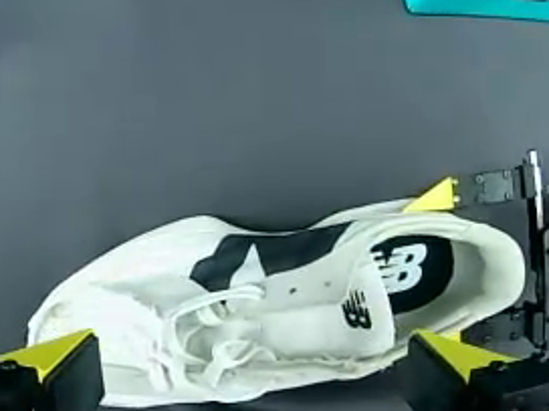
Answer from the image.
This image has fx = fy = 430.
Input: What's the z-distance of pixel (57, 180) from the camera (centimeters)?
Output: 26.9 centimeters
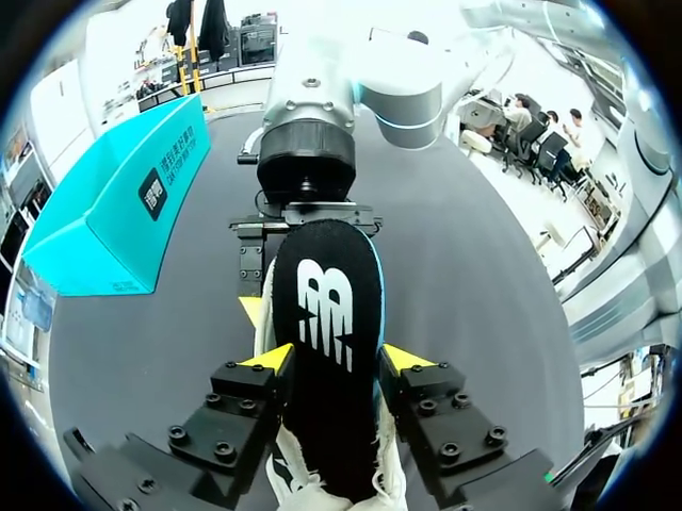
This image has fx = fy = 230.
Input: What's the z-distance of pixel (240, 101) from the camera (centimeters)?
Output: 209.7 centimeters
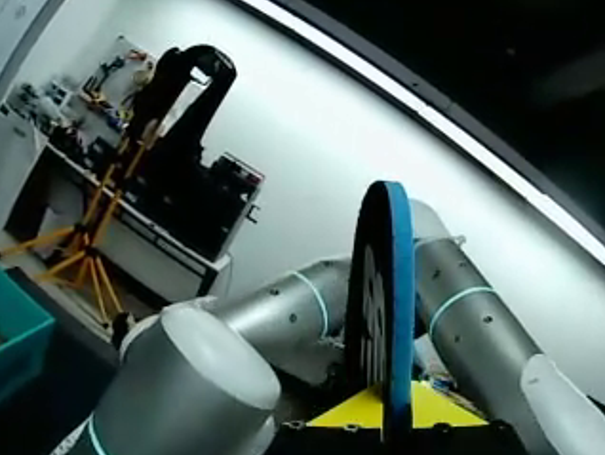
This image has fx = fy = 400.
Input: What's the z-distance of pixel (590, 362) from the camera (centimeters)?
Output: 325.4 centimeters
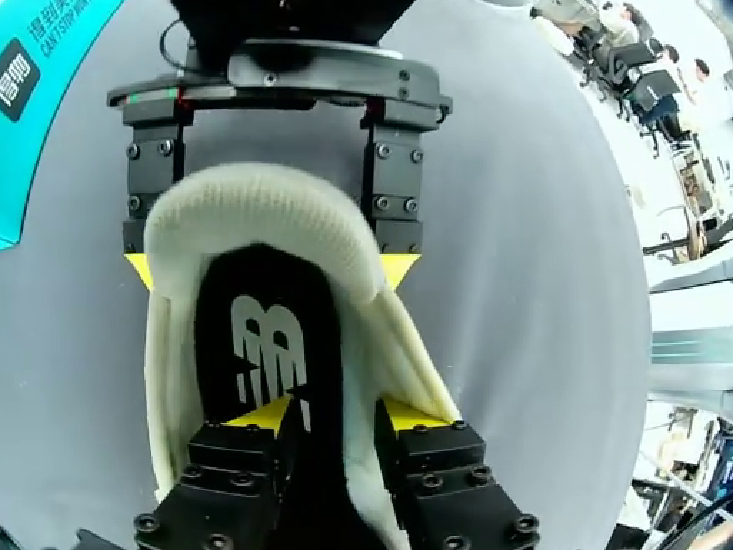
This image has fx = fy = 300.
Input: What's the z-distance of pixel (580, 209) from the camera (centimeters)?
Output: 24.3 centimeters
